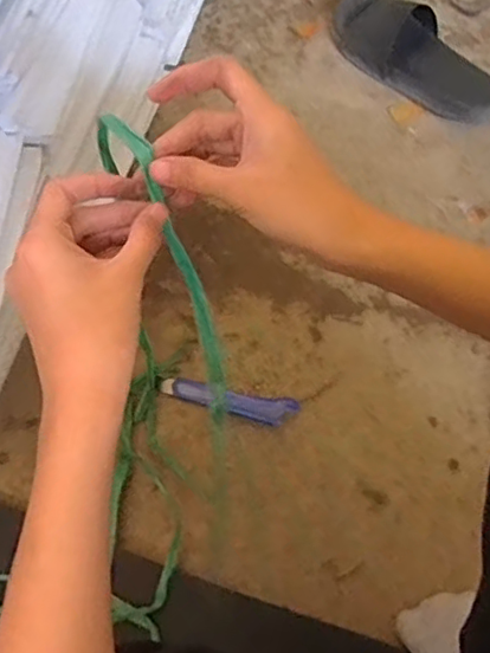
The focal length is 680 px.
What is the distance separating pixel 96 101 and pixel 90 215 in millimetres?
431

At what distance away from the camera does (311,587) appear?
0.644 m

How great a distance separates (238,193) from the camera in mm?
320

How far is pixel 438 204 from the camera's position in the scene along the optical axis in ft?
2.634

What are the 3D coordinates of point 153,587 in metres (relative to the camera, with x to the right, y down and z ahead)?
(-0.083, 0.233, 0.631)

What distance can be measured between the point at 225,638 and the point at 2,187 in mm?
454

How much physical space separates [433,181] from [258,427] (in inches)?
15.00

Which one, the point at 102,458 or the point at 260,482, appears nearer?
the point at 102,458

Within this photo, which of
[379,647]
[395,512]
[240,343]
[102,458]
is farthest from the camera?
[240,343]

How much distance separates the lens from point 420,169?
2.750 ft

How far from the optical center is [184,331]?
75.0 centimetres

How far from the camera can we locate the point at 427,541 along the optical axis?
670 mm

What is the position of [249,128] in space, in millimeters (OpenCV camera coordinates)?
(2, -97, 322)

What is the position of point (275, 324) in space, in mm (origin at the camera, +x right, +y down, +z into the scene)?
(33, -3, 756)

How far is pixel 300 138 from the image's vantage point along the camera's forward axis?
0.316 meters

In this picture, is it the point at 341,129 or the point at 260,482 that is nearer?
the point at 260,482

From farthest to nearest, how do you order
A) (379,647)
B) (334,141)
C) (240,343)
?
1. (334,141)
2. (240,343)
3. (379,647)

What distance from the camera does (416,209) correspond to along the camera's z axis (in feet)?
2.668

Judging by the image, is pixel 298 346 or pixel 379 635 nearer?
pixel 379 635

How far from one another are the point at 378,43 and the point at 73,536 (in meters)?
0.775

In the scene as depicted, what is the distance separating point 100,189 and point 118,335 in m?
0.086

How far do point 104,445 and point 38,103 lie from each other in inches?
17.80

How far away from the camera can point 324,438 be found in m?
0.705
